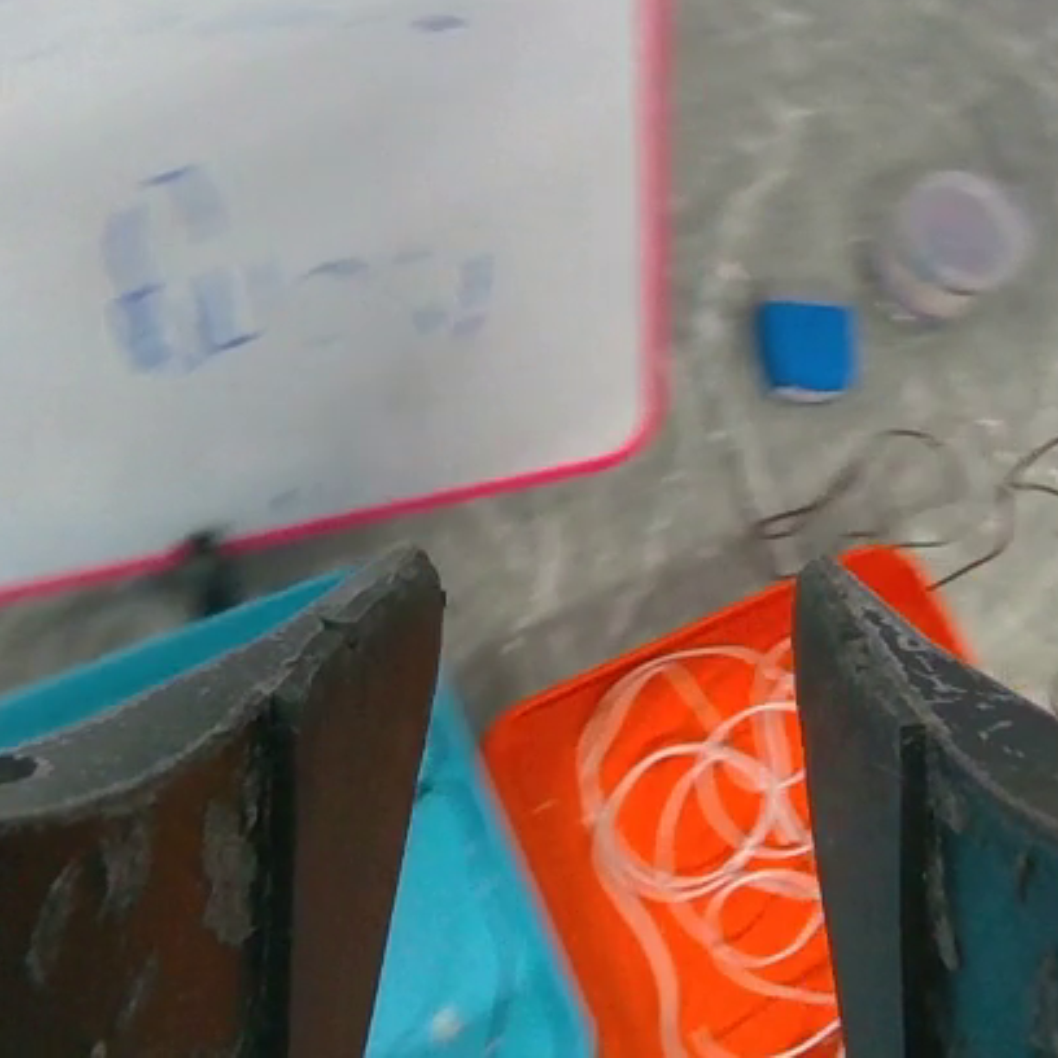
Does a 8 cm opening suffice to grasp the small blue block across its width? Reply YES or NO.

YES

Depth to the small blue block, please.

50.5 cm

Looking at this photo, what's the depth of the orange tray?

42.7 cm

